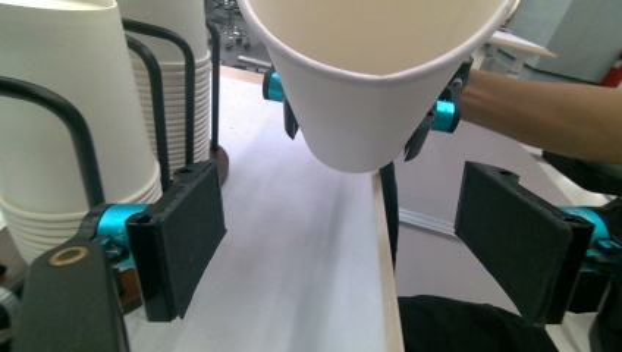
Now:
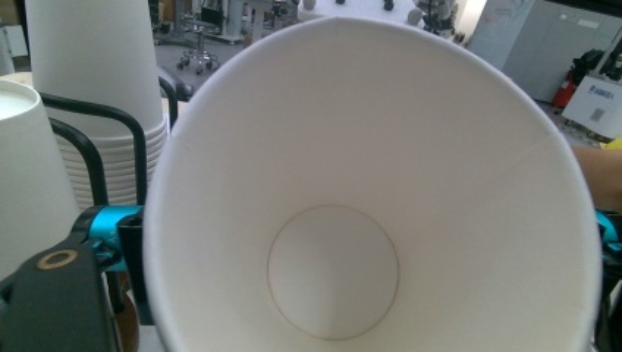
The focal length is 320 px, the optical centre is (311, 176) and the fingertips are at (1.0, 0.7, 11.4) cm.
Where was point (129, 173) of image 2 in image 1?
[181, 99]
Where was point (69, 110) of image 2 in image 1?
[136, 32]
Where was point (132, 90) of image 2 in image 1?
[185, 19]
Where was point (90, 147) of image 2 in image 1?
[152, 59]
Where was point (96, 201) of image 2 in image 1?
[156, 123]
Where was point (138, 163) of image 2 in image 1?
[188, 90]
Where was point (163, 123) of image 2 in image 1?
[207, 57]
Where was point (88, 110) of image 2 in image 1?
[151, 32]
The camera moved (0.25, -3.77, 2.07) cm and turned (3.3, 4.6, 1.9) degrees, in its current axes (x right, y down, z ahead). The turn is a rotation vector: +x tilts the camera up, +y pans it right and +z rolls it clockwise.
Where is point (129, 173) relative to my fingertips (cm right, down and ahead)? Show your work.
Same point in image 1: (181, 99)
Lens distortion: small
With the camera's turn undone = (181, 99) rotated by (-3.3, -4.6, -1.9) degrees = (149, 121)
Shift in y = 121 - 173 = -52 px
Pixels from centre = 121 - 176 = -55 px
Depth = (focal length × move down - pixels from centre × move ahead) / shift = (320 × (-3.77) - (-55) × 2.07) / (-52) = (-1206.4 - (-113.85)) / (-52) = -1092.55 / (-52) = 21.0 cm
Right of the camera = (x - centre x) × depth / focal length = (129 - 311) × 21.0 / 320 = -11.9 cm
Down from the camera = (y - centre y) × depth / focal length = (173 - 176) × 21.0 / 320 = -0.2 cm
Offset = (right, down, depth) - fingertips = (-11.9, -0.2, 21.0) - (1.0, 0.7, 11.4) = (-12.9, -0.9, 9.6) cm
Is that point where the fingertips would close? no
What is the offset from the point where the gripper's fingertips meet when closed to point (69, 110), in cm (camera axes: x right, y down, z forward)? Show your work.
Same point in image 1: (136, 32)
Lens distortion: small
With the camera's turn undone = (136, 32) rotated by (-3.3, -4.6, -1.9) degrees = (101, 54)
Shift in y = 54 - 110 = -56 px
Pixels from centre = 54 - 176 = -122 px
Depth = (focal length × move down - pixels from centre × move ahead) / shift = (320 × (-3.77) - (-122) × 2.07) / (-56) = (-1206.4 - (-252.54)) / (-56) = -953.86 / (-56) = 17.0 cm
Right of the camera ≈ -13.0 cm
Down from the camera ≈ -3.5 cm
Offset = (right, down, depth) - fingertips = (-13.0, -3.5, 17.0) - (1.0, 0.7, 11.4) = (-14.0, -4.2, 5.6) cm
Is that point where the fingertips would close? no
